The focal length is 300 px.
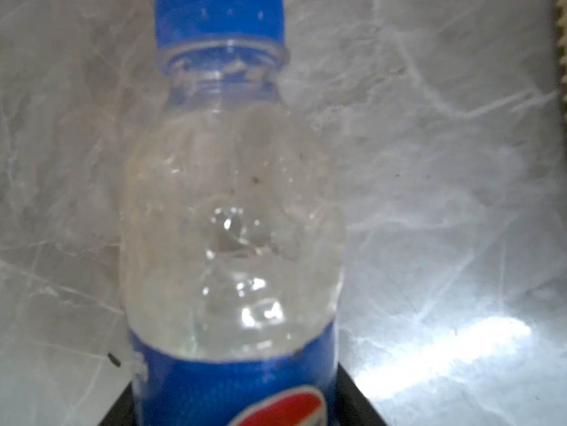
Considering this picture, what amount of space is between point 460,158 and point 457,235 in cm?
2.4

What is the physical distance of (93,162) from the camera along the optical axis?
0.354ft

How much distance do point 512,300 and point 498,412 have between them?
0.037 metres

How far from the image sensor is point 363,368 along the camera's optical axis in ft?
0.376

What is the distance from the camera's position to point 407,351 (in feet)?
0.373

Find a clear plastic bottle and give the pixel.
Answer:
(231,233)

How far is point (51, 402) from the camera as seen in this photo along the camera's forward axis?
0.118m

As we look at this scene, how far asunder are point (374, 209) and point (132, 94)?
97mm

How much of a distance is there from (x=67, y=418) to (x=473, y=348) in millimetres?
164

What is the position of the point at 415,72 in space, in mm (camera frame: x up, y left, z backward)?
(43, -42, -105)

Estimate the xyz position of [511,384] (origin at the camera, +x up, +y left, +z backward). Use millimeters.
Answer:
(-54, -76, -114)

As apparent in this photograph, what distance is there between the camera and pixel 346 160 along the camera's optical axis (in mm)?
108

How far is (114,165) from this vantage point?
0.108 metres

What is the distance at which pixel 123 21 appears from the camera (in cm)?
10.3

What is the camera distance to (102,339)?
115mm
